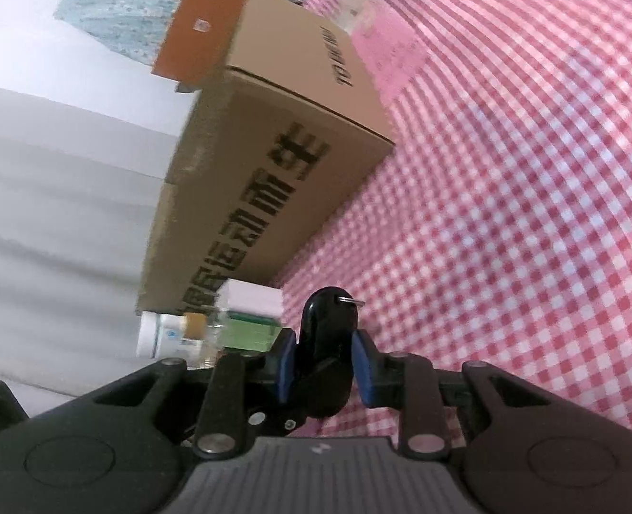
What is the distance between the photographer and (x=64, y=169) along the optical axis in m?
1.38

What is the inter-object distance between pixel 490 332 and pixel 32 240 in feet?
5.34

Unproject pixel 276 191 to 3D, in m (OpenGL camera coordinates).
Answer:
(-0.029, 0.047, -0.256)

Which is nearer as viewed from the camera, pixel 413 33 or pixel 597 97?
pixel 597 97

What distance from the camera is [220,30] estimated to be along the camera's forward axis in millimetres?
1017

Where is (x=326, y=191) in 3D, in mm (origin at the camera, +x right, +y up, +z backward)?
(7, 49, -262)

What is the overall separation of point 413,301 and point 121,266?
4.803 feet

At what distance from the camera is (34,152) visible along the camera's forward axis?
4.293 feet

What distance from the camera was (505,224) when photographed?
0.15 metres

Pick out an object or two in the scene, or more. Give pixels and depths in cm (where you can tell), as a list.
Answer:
- fob (329, 316): 14.1 cm
- small metal ring (351, 300)

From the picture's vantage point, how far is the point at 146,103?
1.56m

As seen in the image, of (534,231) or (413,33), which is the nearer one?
(534,231)

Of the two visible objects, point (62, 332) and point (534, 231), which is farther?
point (62, 332)

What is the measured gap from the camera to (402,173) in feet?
0.75

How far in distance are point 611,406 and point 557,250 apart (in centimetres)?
6.9

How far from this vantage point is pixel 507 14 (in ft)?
0.54

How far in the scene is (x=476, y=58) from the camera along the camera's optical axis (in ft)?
0.60

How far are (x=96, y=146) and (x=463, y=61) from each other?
5.699 feet
